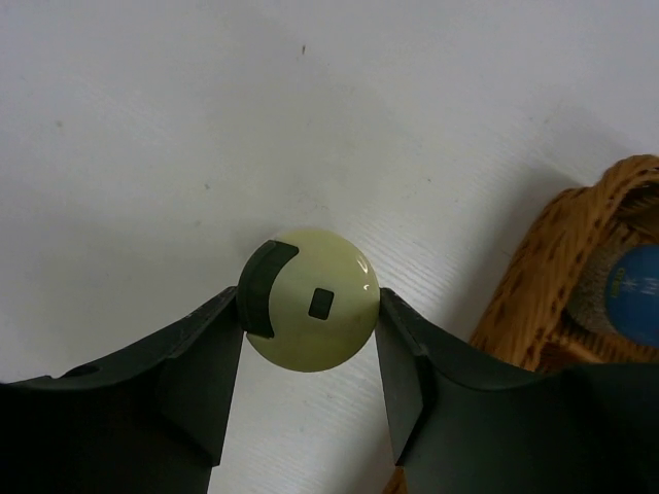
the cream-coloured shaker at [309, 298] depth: 13.0 cm
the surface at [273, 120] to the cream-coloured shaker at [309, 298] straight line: 16.9 cm
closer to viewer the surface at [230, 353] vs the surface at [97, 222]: the surface at [230, 353]
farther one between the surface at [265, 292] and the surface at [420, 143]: the surface at [420, 143]
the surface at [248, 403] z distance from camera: 24.8 cm
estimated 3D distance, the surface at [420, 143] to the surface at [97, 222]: 21.4 cm
